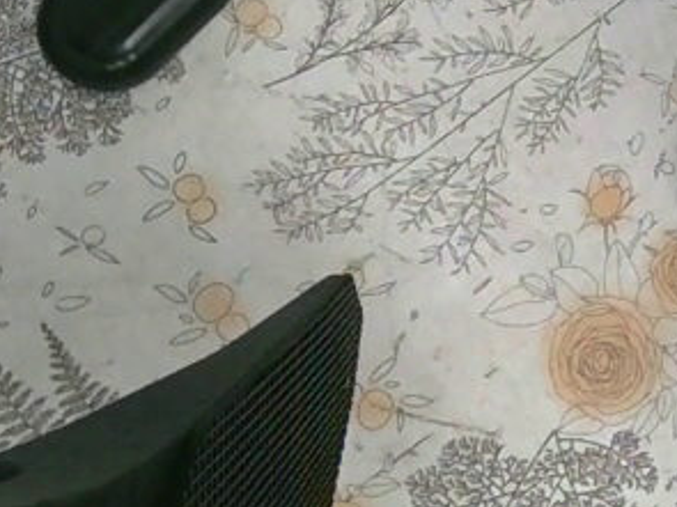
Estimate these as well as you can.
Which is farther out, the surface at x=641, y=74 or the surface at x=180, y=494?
The surface at x=641, y=74
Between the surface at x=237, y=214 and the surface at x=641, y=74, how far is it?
6 in
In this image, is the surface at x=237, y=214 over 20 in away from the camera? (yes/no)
No
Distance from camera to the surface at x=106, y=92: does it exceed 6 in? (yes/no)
Yes
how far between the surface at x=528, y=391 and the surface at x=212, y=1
6 in
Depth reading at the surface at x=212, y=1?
13 in
